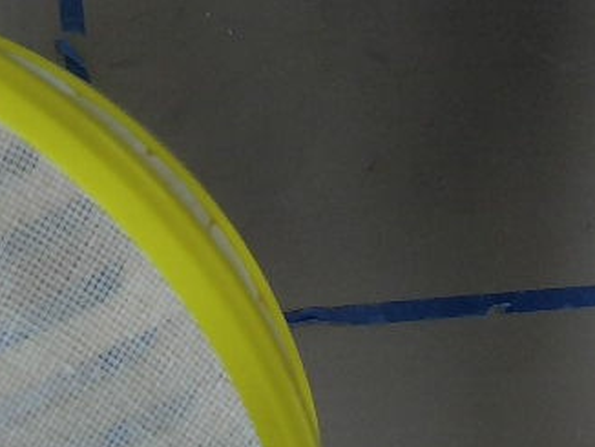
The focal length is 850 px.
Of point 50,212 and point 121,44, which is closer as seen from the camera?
point 50,212

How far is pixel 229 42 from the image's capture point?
0.366m

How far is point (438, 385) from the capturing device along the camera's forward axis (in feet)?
1.283

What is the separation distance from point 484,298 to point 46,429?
26.9 centimetres

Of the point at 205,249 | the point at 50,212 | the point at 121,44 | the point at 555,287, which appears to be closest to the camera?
the point at 205,249

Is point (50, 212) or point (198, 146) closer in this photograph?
point (50, 212)

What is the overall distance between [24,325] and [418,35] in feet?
0.865

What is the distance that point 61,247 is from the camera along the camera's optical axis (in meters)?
0.145

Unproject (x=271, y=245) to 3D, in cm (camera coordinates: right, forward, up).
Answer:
(-1.2, 37.8, -1.0)

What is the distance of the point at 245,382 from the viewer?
0.121 metres

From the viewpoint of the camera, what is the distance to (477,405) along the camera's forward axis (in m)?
0.393

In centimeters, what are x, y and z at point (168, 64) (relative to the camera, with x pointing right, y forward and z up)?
(-5.5, 36.6, 6.8)

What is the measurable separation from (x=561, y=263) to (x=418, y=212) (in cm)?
6.8

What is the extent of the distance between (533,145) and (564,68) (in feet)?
0.114

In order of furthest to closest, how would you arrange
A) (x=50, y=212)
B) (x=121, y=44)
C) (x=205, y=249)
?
(x=121, y=44)
(x=50, y=212)
(x=205, y=249)

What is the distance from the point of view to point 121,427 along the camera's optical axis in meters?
0.153

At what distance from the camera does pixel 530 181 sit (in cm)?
38.2

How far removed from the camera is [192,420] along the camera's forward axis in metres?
0.154

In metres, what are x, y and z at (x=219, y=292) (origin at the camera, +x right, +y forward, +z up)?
(-0.011, 0.119, -0.010)

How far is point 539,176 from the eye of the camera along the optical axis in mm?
382

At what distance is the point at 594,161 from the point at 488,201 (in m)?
0.049

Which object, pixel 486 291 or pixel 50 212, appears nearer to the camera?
pixel 50 212
